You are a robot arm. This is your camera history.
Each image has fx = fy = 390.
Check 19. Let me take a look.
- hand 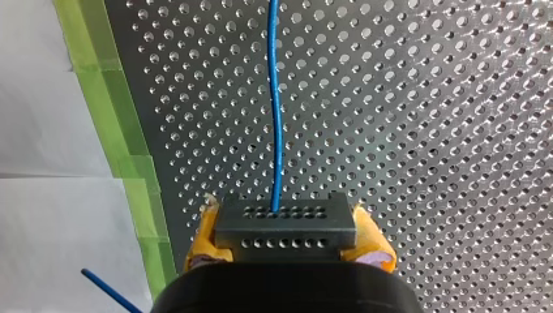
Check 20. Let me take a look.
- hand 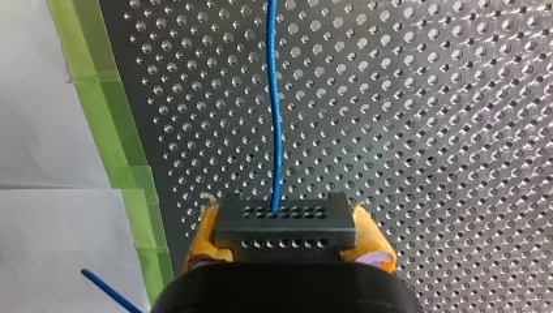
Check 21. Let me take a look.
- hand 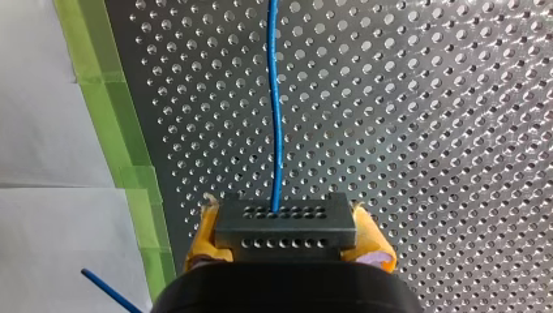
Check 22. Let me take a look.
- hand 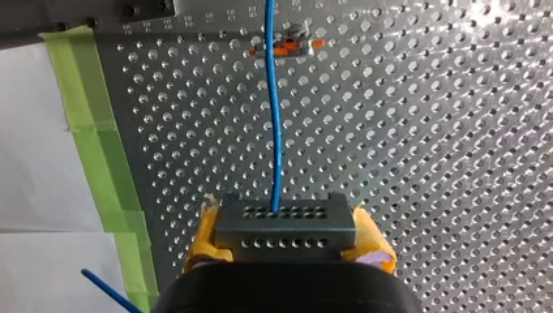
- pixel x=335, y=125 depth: 15.1 in
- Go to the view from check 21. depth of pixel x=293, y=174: 16.4 in
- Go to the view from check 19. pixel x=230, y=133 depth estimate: 15.9 in
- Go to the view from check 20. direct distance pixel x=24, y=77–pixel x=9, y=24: 2.0 in
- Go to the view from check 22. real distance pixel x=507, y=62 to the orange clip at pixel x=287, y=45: 9.6 in
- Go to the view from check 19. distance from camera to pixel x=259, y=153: 16.2 in
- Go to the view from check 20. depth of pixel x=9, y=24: 14.8 in
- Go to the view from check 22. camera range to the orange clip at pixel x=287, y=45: 8.3 in
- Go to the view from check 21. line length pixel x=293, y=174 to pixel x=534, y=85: 9.3 in
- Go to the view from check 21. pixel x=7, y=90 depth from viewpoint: 16.2 in
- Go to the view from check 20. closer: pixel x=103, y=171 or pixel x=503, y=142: pixel x=503, y=142
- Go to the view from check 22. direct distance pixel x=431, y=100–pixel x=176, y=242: 12.1 in
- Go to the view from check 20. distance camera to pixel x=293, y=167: 16.1 in
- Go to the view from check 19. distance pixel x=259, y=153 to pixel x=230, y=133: 1.4 in
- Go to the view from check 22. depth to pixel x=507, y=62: 13.8 in
